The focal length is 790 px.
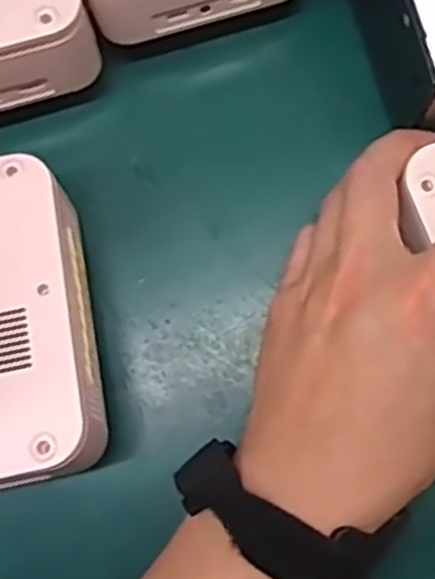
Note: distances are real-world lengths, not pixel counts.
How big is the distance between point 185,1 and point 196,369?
0.162m

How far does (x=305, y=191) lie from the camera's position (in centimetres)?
36.7

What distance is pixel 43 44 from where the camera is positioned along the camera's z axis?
32.1 centimetres

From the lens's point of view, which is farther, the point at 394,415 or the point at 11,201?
the point at 11,201

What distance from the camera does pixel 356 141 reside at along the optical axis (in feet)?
1.206

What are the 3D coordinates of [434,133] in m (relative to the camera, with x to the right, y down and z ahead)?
(0.090, -0.065, 0.319)

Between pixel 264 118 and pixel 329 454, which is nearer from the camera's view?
pixel 329 454

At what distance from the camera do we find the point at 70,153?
1.221 feet

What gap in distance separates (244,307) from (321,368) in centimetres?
9.2

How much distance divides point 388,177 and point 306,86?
94 millimetres

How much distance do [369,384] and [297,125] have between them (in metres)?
0.153

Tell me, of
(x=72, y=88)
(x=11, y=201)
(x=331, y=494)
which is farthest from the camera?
(x=72, y=88)

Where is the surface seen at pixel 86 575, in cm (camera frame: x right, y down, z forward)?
(-5.9, 13.0, 36.9)

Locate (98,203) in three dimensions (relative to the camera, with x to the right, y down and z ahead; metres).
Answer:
(-0.054, -0.040, 0.368)

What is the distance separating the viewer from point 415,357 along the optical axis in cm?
26.6

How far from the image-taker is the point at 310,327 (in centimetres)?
28.4

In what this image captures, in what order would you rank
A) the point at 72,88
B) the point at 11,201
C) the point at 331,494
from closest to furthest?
1. the point at 331,494
2. the point at 11,201
3. the point at 72,88

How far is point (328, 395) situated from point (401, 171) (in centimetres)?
9.5

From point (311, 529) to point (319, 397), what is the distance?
0.142 ft

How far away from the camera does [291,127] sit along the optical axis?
371 millimetres

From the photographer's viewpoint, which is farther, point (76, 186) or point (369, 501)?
point (76, 186)

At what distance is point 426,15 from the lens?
0.947ft

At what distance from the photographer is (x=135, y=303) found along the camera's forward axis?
1.187 feet
